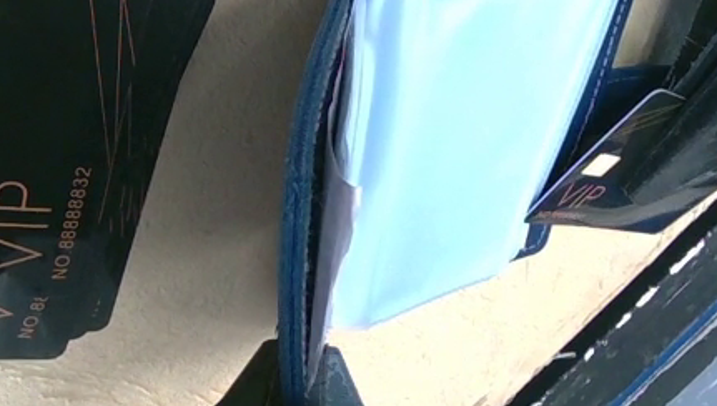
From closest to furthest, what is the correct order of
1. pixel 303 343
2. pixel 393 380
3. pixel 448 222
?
1. pixel 303 343
2. pixel 448 222
3. pixel 393 380

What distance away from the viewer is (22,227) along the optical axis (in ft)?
0.411

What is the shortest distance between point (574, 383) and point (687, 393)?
0.376ft

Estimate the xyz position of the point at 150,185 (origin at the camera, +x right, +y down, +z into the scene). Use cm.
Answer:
(-4.3, -0.4, 14.8)

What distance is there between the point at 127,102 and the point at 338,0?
0.047 meters

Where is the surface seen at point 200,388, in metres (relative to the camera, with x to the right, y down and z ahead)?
(-0.043, 0.051, 0.191)

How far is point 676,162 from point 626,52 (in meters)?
0.034

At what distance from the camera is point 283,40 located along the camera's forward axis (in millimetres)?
146

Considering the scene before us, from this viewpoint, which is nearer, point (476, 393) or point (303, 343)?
point (303, 343)

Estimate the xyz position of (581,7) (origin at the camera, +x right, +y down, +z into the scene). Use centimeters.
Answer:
(5.2, -4.5, 16.9)

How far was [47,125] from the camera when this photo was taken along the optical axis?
0.118 metres

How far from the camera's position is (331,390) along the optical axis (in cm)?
10.9

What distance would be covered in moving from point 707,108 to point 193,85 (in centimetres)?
13.2

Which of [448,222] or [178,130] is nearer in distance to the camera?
[178,130]

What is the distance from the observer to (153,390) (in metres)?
0.182

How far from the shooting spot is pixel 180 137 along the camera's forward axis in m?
0.146

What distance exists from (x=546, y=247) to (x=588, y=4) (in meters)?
0.095

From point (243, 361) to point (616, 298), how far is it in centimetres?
16.8

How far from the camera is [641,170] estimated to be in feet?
0.704

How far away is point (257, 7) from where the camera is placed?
0.455 ft

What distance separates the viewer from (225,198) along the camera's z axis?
0.160 m

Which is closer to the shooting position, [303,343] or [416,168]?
[303,343]

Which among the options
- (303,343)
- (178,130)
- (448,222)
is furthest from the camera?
(448,222)
